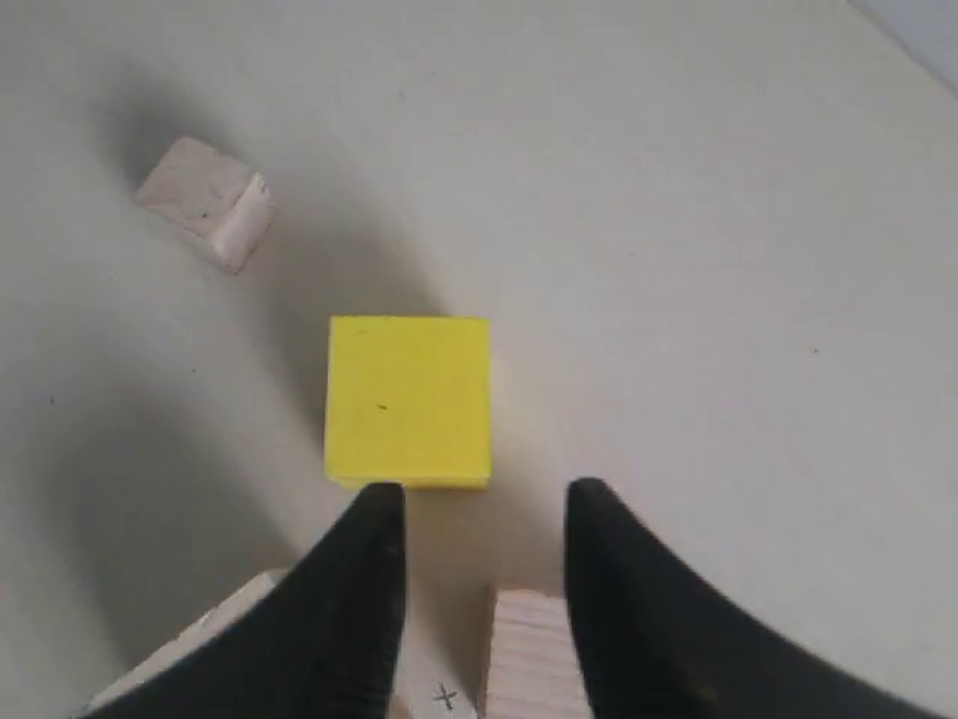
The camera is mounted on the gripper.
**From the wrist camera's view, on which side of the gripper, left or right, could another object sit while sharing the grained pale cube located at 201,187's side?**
left

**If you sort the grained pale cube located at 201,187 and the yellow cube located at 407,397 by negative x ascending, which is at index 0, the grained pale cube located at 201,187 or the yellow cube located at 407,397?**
the yellow cube

